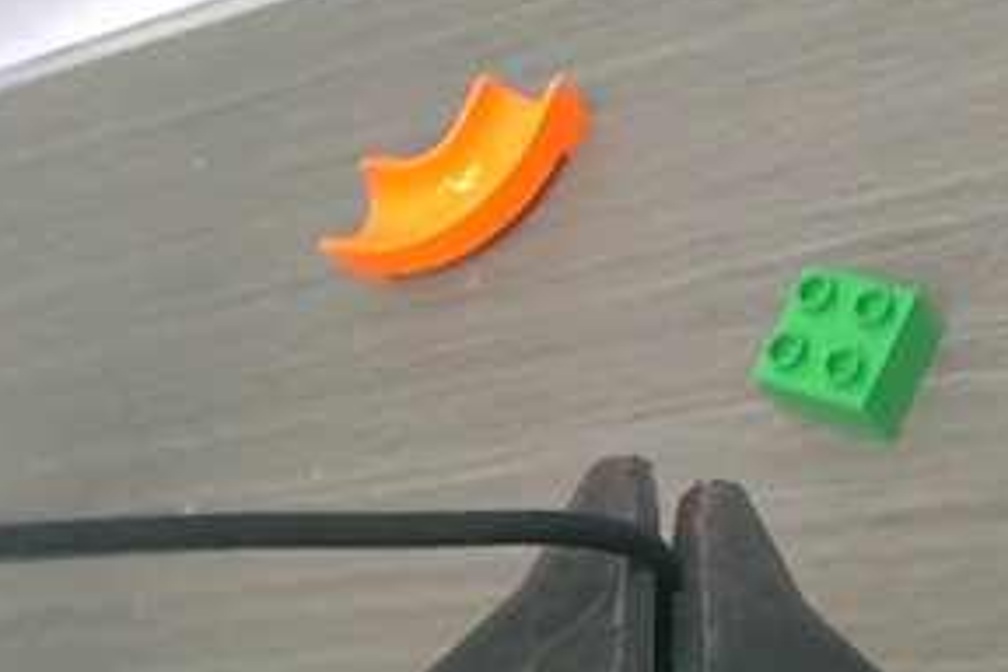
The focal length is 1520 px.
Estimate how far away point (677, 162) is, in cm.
43.4
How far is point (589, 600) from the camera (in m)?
0.108
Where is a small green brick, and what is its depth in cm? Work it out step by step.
Position in the image: (855, 337)
Edge pixels: (781, 315), (920, 380)
Size in the image = sqrt((920 - 781)**2 + (380 - 315)**2) = 153 px
Actual size ~ 3.7 cm
Depth = focal length * actual size / size in the image = 1520 * 3.7 / 153 = 36.8 cm
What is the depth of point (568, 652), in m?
0.097
